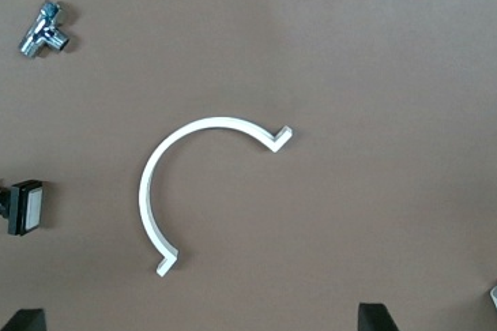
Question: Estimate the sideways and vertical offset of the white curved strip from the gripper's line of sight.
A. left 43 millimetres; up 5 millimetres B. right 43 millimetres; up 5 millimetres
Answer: B.

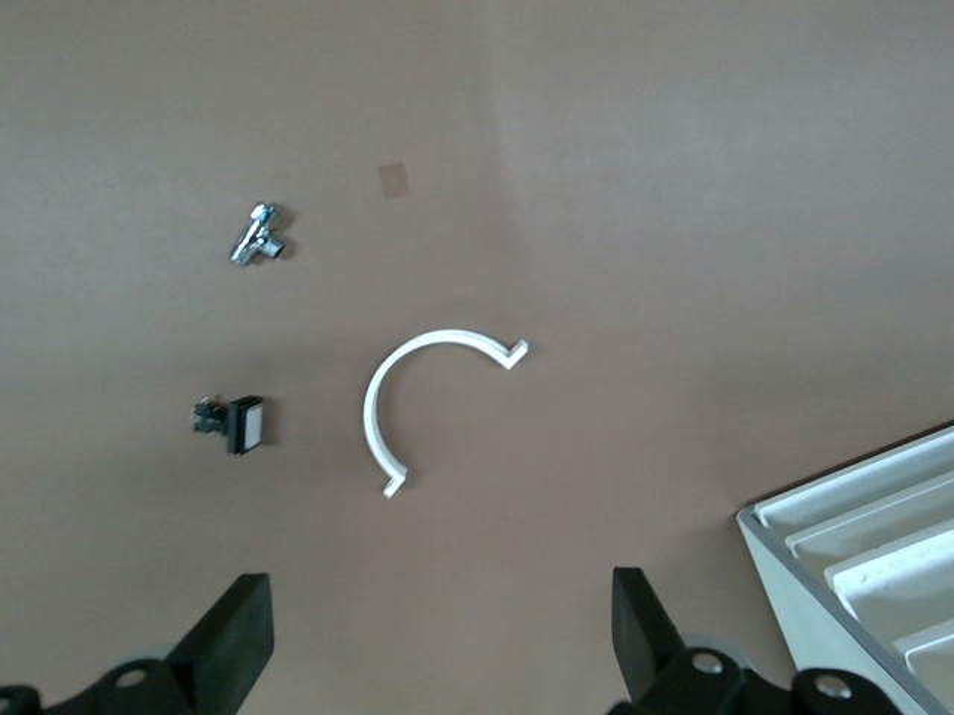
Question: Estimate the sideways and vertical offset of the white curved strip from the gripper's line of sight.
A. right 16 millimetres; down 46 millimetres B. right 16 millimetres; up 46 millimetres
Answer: B.

